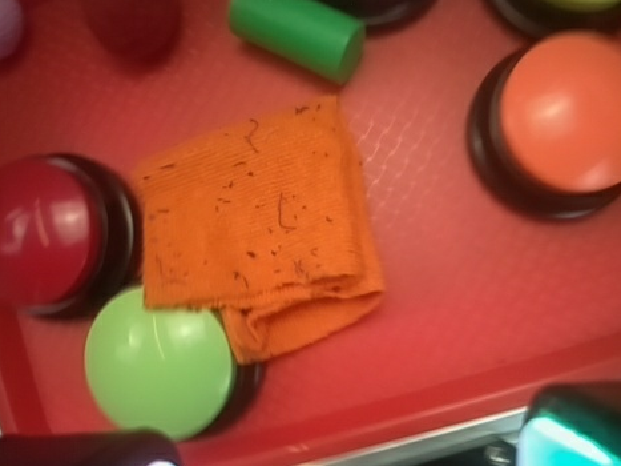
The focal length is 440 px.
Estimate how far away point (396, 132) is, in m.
0.224
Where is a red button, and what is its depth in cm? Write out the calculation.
Pixel: (35, 220)
Edges: (14, 161), (58, 303)
Span in pixels = sqrt((58 - 14)^2 + (303 - 161)^2) = 149 px
Physical span: about 7.1 cm
Depth = focal length * physical span / span in pixels = 440 * 7.1 / 149 = 21.0 cm
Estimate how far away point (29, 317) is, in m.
0.227
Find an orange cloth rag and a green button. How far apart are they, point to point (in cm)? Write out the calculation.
Orange cloth rag: at (255, 229), depth: about 20.5 cm
Green button: at (161, 369), depth: about 19.1 cm
Difference in the image plane: about 7.4 cm
Depth difference = 20.5 - 19.1 = 1.4 cm
Total distance = sqrt(difference in the image plane^2 + depth difference^2) = sqrt(7.4^2 + 1.4^2) = 7.5 cm
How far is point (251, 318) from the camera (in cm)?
19.7
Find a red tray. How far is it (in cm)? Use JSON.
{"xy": [504, 302], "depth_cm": 22.3}
